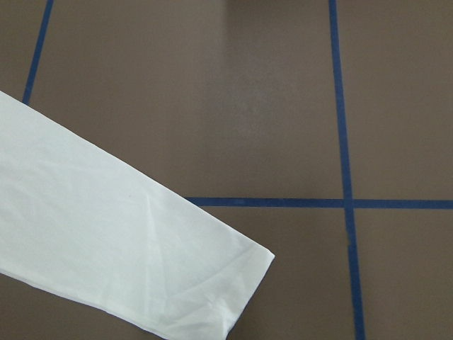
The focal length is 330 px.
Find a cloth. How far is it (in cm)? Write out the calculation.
Location: (95, 234)
Edges: (65, 297), (139, 171)
Apparent span = √((139 - 65)² + (297 - 171)²) = 146 px
Physical span ≈ 15.5 cm
Distance = focal length · physical span / apparent span = 330 · 15.5 / 146 = 35.0 cm
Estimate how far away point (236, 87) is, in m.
0.410
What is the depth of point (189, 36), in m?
0.436
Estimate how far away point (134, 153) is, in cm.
39.2
